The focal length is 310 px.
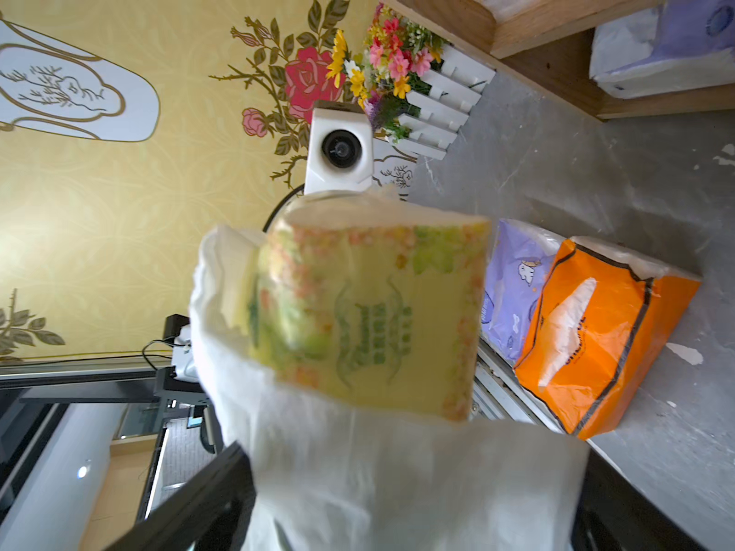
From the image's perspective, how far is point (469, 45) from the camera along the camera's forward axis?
0.24 metres

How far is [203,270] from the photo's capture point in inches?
3.69

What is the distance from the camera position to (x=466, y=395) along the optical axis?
7.3cm

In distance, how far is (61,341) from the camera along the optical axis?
651 mm

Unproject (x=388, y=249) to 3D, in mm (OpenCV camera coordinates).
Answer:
(5, -5, 62)

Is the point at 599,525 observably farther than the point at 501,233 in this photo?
No

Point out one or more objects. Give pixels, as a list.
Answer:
- loose white tissue (404, 478)

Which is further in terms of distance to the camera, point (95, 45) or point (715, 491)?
point (95, 45)

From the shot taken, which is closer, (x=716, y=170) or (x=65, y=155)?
(x=716, y=170)

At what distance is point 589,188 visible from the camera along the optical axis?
1.052 ft

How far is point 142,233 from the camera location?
0.62 m

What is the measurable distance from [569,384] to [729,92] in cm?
24.9

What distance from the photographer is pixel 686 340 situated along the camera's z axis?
235 millimetres

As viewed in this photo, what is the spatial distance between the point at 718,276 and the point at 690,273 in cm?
1.7

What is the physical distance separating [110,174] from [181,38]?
23.9cm

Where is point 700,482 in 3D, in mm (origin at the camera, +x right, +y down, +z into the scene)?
(271, 158, 221)

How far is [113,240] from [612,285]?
756mm

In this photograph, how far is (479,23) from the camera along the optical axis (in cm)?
23.3
